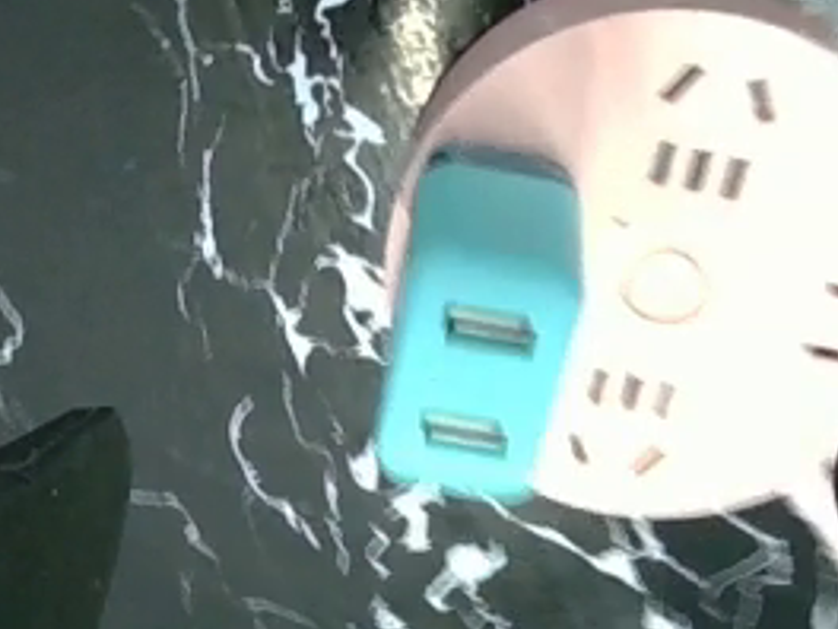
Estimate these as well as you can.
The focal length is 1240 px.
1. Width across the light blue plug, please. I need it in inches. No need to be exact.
1 in
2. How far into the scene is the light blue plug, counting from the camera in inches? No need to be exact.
7 in
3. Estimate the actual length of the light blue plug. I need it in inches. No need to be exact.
2 in
